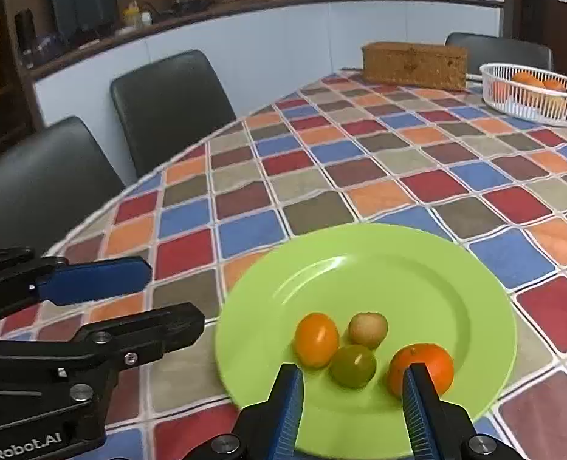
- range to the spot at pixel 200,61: 1.134 m
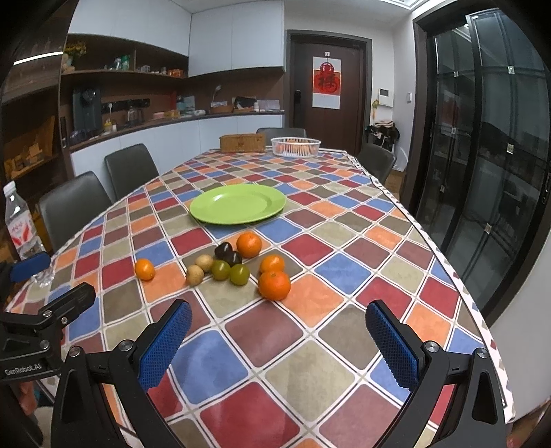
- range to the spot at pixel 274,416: 0.139 m
